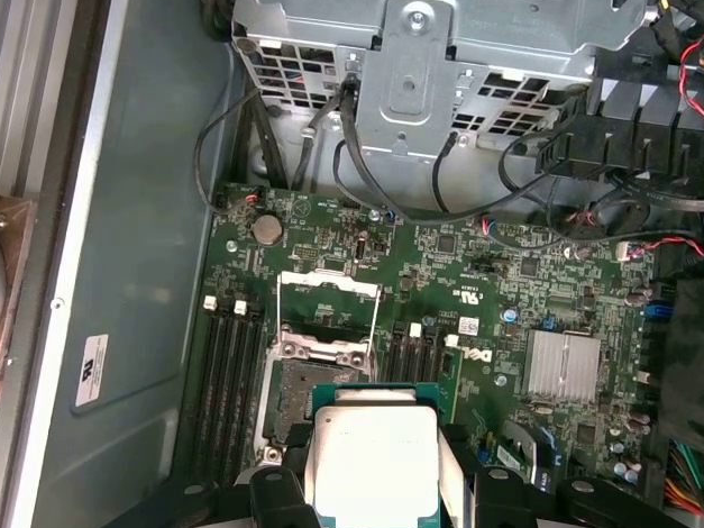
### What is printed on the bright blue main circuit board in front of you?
The main circuit board is green, not blue, and it has white markings and lettering printed on it.

### i need the depth for the point at (328, 354)
29 cm

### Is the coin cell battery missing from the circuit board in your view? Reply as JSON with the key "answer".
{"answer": "no"}

### Depth reading at point (34, 364)?
16 cm

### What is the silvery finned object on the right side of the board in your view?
A heat sink

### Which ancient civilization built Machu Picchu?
Machu Picchu was built by the Inca civilization in the 15th century.

### Work out how far point (522, 252) is from the camera's viewpoint.
30 cm

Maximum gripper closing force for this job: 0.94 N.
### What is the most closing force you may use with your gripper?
0.94 N

